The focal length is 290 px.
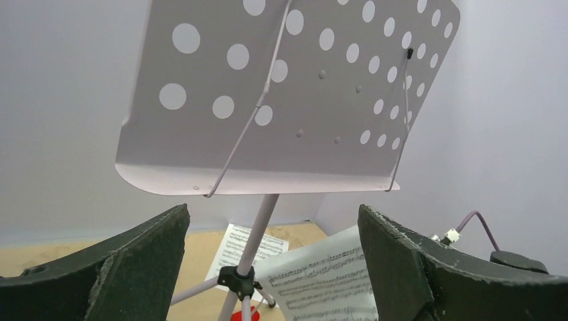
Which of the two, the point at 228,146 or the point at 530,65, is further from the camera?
the point at 530,65

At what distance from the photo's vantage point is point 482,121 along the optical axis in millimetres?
771

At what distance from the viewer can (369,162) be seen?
41.7cm

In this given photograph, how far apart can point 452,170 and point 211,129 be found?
79.0 centimetres

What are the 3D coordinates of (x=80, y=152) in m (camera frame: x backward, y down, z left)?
(-0.638, -0.023, 0.465)

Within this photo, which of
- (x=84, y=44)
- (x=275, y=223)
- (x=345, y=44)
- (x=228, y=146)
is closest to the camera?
(x=228, y=146)

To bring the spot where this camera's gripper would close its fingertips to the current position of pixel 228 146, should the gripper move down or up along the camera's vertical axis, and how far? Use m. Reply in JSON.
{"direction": "up", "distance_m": 0.040}

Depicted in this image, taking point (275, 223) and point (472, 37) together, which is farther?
point (275, 223)

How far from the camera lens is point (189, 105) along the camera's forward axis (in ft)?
0.736

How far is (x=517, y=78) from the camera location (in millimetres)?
717

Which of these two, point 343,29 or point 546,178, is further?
point 546,178

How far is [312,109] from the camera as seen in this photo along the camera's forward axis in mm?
306

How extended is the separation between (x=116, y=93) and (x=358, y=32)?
0.550 meters

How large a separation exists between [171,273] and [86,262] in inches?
2.01

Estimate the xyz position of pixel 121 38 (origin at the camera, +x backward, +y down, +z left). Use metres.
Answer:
(-0.575, -0.252, 0.337)

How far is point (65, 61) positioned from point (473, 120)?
3.192 ft

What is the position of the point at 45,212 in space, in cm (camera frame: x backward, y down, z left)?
(-65.2, 11.5, 55.6)

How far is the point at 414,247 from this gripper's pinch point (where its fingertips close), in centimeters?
7.6

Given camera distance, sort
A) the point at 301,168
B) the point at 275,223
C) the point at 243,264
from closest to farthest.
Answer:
the point at 301,168, the point at 243,264, the point at 275,223

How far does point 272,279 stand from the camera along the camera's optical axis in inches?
17.25

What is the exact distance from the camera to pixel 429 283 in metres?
0.075

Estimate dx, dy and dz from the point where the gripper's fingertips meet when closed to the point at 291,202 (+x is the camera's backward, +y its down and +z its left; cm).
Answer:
(-95.2, 12.8, -1.8)

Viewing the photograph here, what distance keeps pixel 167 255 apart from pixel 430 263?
0.098 metres

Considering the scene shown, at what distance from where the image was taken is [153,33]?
0.189 m

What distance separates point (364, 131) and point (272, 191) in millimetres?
163

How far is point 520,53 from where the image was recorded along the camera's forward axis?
2.344 ft

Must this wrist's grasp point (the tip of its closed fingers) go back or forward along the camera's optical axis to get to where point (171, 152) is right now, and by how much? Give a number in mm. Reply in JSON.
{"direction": "forward", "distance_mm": 83}
